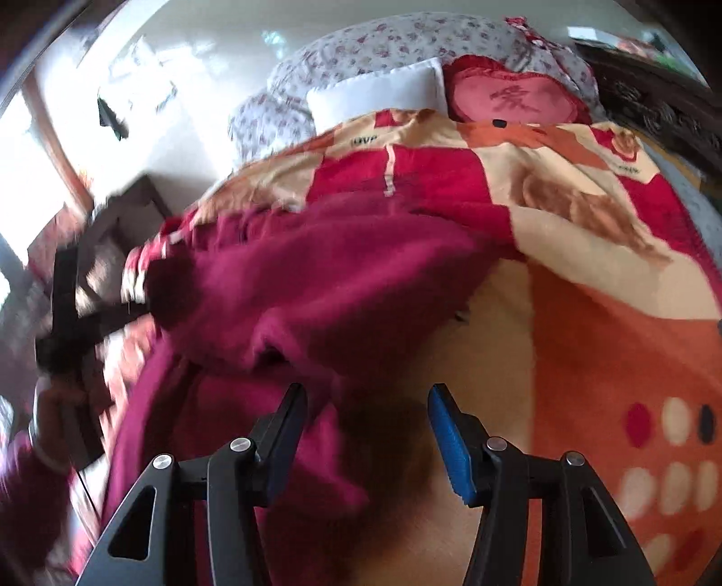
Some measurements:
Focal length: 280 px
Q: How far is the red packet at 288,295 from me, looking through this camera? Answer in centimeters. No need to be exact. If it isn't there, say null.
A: null
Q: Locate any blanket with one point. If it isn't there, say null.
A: 586,315
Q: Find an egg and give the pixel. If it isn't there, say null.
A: null
